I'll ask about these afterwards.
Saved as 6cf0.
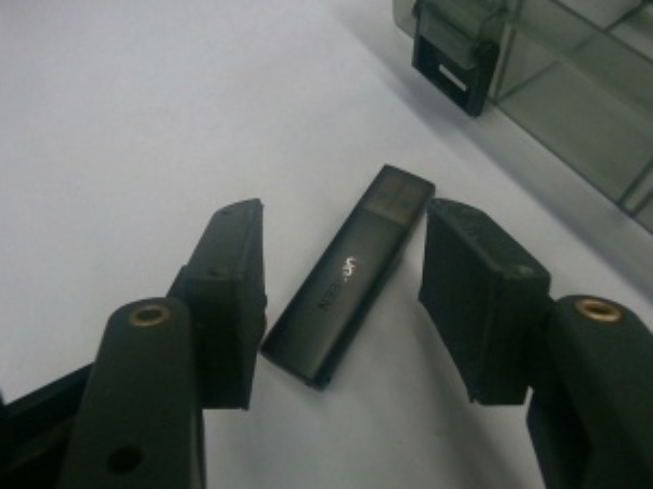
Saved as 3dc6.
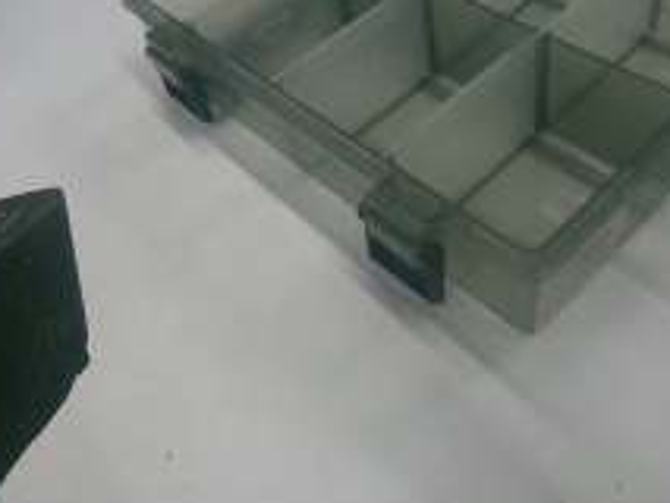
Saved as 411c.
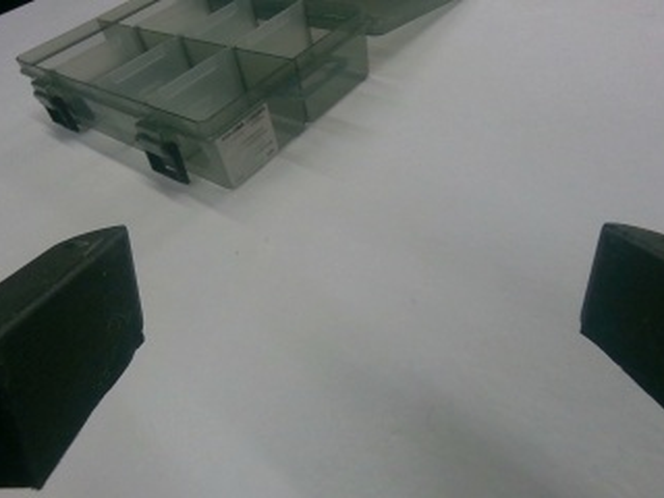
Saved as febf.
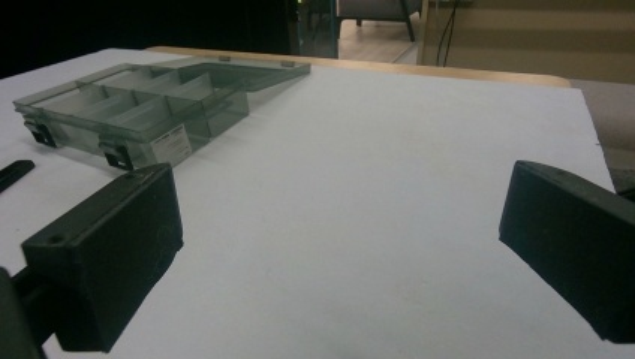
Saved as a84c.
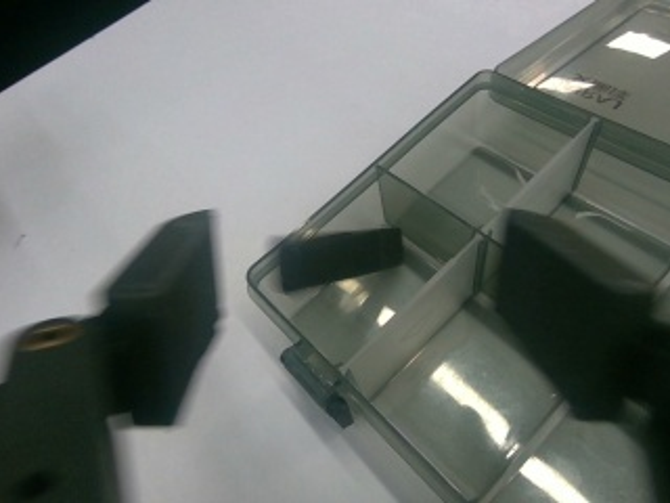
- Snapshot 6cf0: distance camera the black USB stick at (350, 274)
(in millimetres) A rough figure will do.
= 116
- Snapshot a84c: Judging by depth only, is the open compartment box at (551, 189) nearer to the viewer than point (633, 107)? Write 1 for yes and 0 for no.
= 1
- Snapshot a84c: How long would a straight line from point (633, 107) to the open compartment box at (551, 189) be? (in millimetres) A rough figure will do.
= 80
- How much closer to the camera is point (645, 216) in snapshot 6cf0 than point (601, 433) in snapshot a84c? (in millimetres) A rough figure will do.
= 32
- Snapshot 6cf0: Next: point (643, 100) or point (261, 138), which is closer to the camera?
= point (643, 100)
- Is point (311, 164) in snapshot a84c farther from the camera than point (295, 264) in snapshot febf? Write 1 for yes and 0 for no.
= 1
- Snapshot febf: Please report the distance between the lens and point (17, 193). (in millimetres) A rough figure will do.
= 264
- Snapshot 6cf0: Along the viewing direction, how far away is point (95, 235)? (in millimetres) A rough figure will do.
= 139
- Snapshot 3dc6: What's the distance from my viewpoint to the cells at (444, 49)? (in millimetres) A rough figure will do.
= 233
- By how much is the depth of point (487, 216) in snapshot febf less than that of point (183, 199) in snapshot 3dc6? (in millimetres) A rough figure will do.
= 34
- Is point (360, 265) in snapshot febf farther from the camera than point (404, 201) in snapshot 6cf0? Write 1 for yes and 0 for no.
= 1
